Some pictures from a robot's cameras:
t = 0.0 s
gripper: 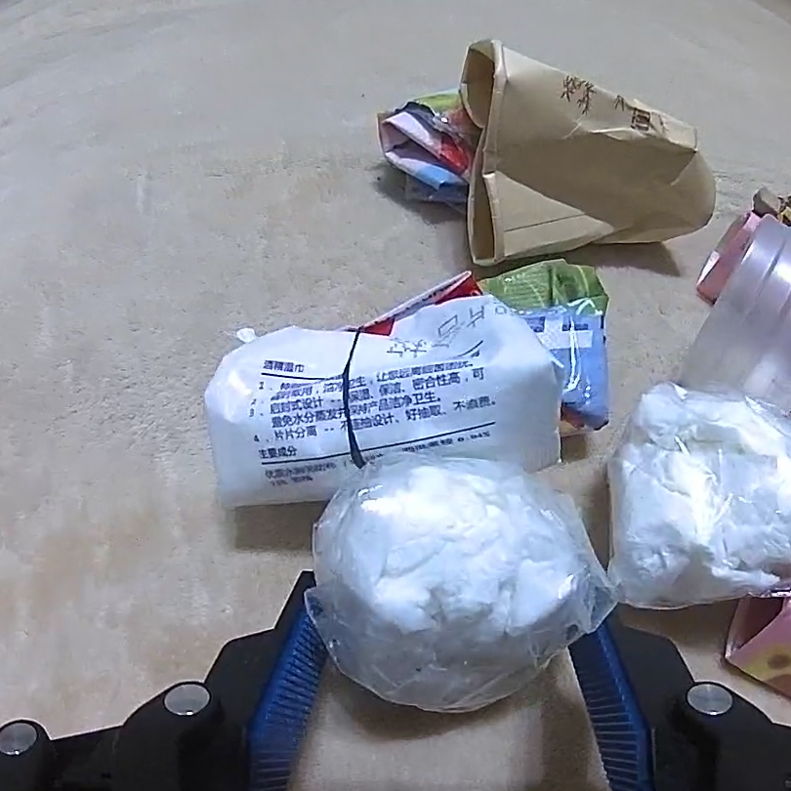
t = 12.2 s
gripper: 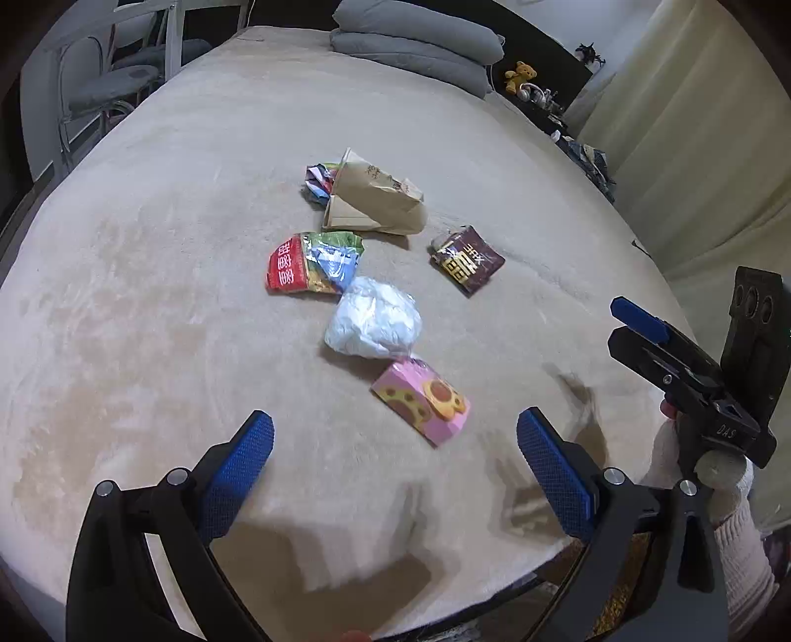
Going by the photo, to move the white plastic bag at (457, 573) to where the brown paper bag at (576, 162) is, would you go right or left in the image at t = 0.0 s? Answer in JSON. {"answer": "right"}
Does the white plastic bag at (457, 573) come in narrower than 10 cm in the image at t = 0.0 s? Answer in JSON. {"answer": true}
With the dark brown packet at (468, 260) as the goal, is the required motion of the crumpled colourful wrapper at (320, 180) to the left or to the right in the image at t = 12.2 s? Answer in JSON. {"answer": "right"}
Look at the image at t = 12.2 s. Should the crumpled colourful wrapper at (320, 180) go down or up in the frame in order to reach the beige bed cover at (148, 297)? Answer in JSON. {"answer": "down"}
